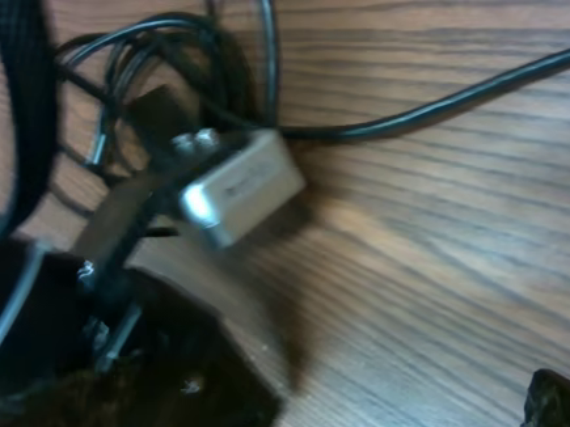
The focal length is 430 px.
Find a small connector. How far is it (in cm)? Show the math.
Location: (244, 189)
Endpoints: (196, 226), (287, 153)
Size in pixels = √((287 - 196)² + (226 - 153)²) = 117 px
Actual size ≈ 4.3 cm
Depth = focal length × actual size / size in pixels = 430 × 4.3 / 117 = 15.8 cm
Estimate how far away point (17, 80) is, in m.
0.095
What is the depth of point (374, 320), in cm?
18.6
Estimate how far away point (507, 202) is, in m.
0.159
